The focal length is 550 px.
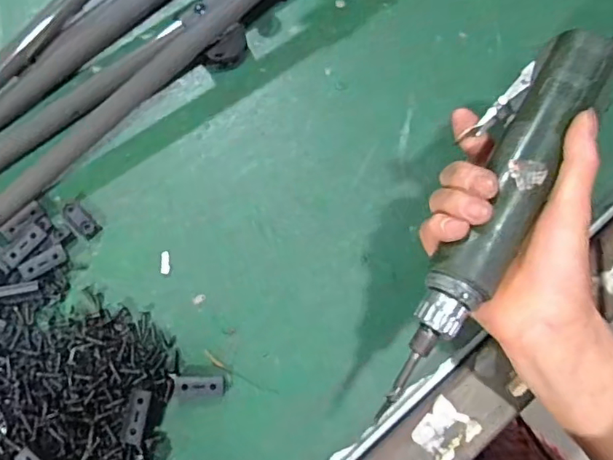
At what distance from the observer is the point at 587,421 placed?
0.328 meters

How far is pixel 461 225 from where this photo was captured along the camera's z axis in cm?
30.7

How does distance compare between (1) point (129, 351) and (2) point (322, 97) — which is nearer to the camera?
(1) point (129, 351)

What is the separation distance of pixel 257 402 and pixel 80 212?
0.201 metres

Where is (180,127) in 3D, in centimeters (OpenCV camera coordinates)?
(-10.3, -8.4, 45.1)

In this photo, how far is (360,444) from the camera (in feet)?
1.237

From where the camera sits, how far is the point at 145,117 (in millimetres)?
454

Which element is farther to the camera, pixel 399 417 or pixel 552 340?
pixel 399 417

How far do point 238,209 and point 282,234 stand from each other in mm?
40

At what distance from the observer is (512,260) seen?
318mm

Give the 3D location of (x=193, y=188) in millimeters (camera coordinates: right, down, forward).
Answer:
(-89, -33, 435)

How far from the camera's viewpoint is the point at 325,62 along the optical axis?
0.466 meters

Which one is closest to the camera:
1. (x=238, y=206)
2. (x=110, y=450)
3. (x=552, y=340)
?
(x=552, y=340)

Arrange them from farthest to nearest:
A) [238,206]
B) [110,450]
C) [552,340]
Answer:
1. [238,206]
2. [110,450]
3. [552,340]

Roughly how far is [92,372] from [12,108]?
0.739ft

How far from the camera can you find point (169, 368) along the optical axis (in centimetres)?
39.7

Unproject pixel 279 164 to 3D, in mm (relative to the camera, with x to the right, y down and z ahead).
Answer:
(-22, -53, 441)

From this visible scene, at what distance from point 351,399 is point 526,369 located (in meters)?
0.119

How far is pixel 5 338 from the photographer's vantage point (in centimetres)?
40.1

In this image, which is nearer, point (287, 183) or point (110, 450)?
point (110, 450)

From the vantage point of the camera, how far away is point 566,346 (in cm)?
31.3

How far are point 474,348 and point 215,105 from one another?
0.277 m

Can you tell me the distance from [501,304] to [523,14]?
28.0 cm
